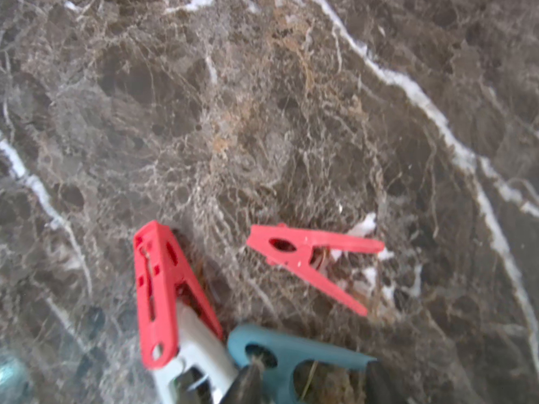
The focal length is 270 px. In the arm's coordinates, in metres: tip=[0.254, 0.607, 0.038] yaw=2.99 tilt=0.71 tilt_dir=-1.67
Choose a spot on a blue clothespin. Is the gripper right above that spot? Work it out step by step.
Blue clothespin: pixel (291, 351)
Spot straight below the gripper: (313, 363)
Offset right in the image ≈ -0.007 m
Offset up in the image ≈ 0.006 m
Image right, in the arm's axes = (cos(yaw), sin(yaw)) = (cos(2.99), sin(2.99)) = (-0.989, 0.151)
Image up, in the arm's axes = (-sin(yaw), cos(yaw)) = (-0.151, -0.989)
Move = offset right × image right + offset up × image up = -0.007 × (-0.989, 0.151) + 0.006 × (-0.151, -0.989) = (0.006, -0.007) m
New position = tip + move = (0.254, 0.607) + (0.006, -0.007) = (0.260, 0.600) m
Distance to move = √(0.006² + (-0.007)²) = 0.009 m
Lined up (within 0.02 m)? 0.009 < 0.02, so yes
